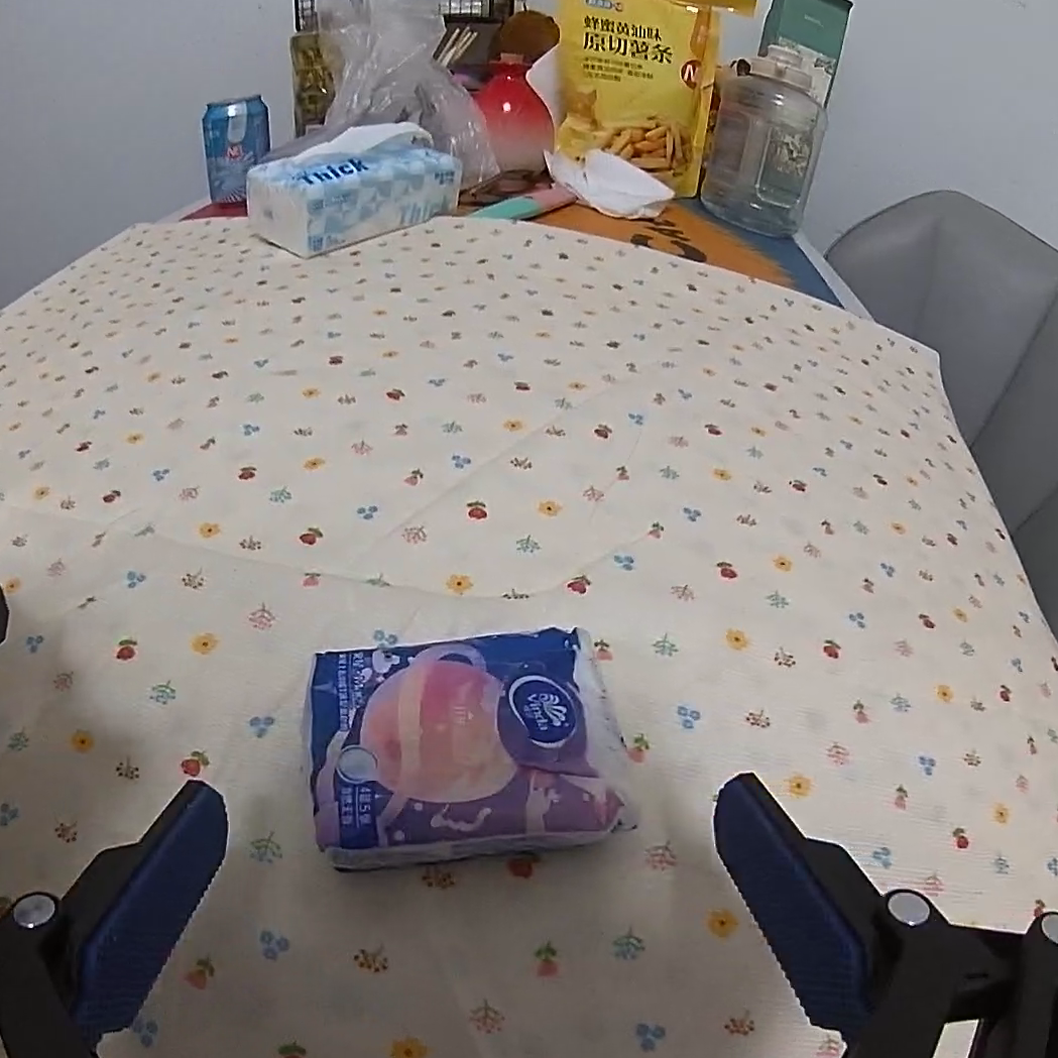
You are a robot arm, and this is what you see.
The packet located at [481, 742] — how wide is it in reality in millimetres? 74
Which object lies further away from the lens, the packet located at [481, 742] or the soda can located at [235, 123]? soda can
